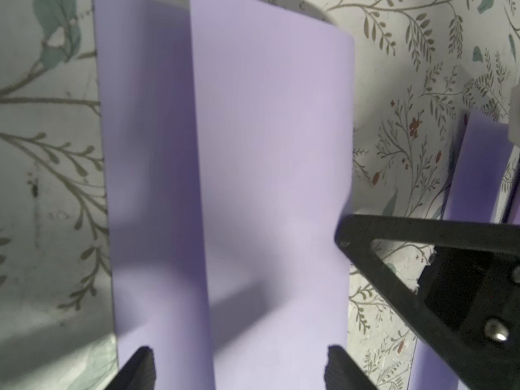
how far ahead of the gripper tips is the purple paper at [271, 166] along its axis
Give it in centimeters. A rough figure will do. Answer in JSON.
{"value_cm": 5}
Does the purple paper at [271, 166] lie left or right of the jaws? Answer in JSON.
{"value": "right"}
